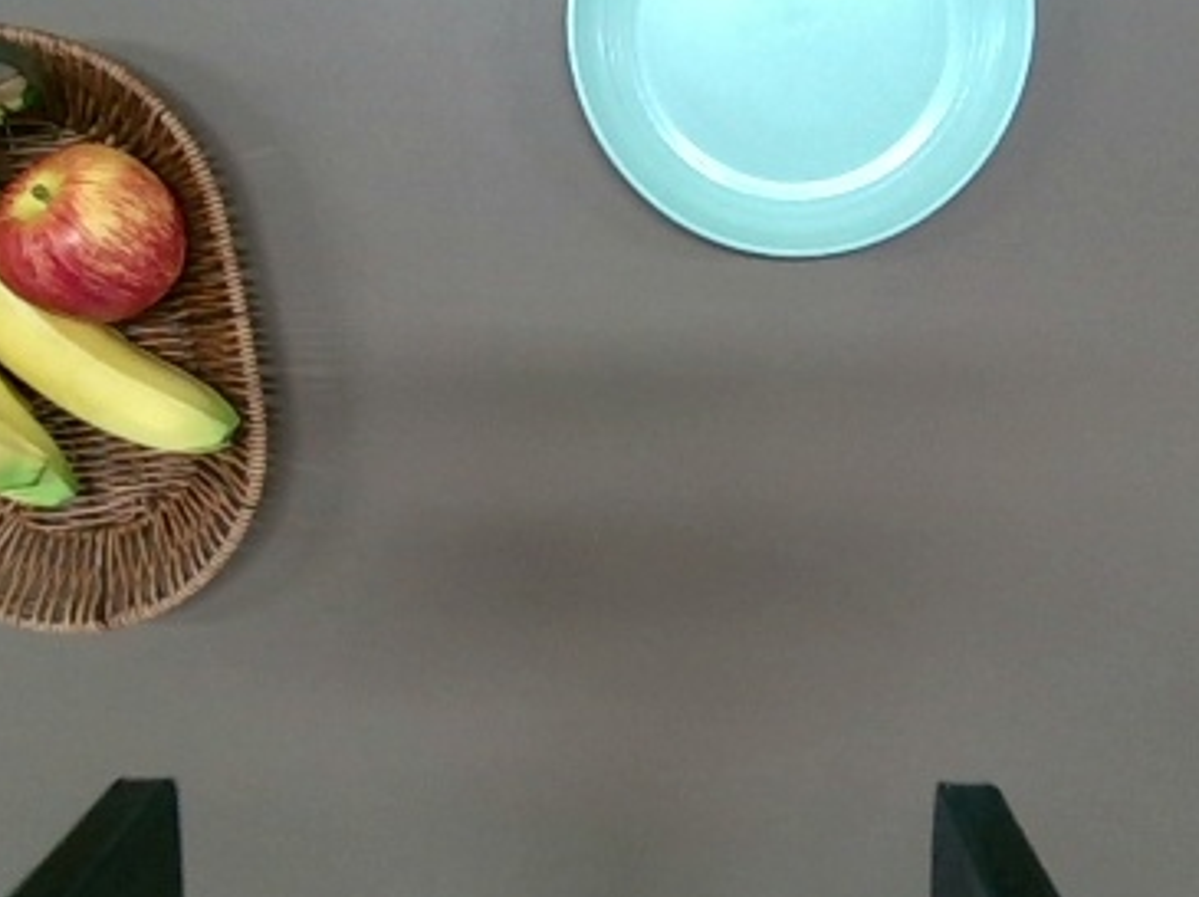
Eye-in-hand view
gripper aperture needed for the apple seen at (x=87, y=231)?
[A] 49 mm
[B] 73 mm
B
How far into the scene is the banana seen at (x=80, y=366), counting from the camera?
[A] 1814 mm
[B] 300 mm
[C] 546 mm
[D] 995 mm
C
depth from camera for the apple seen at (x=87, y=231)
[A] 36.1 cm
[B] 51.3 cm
B
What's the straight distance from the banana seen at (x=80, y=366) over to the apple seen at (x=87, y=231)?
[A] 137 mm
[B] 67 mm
B
